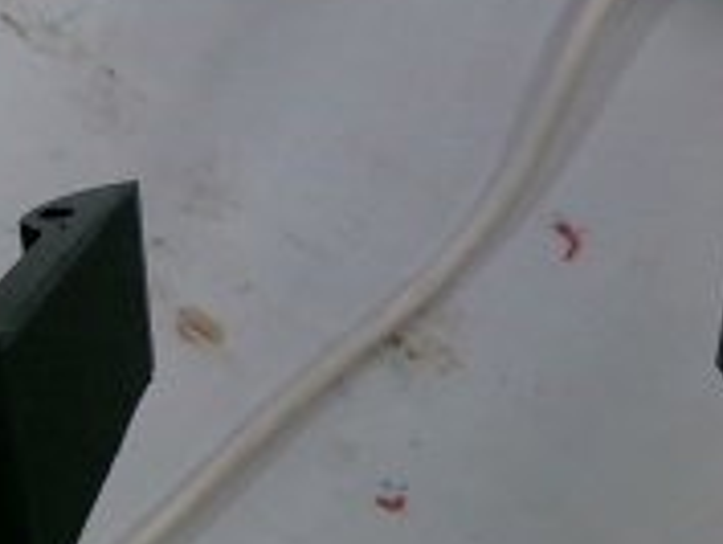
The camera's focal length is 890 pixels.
What depth does the camera see the surface at (639, 108) at? Spell it out.
Answer: Twenty-four centimetres.
Checking: how far is the surface at (336, 251) from the surface at (598, 218)? Spell it out.
Answer: Seven centimetres.
Find the distance between the surface at (14, 75) and the camera. Spell it out.
Answer: Twenty-six centimetres.
Please report the distance between the lens and the surface at (577, 308). Spell it out.
Answer: Twenty-five centimetres.
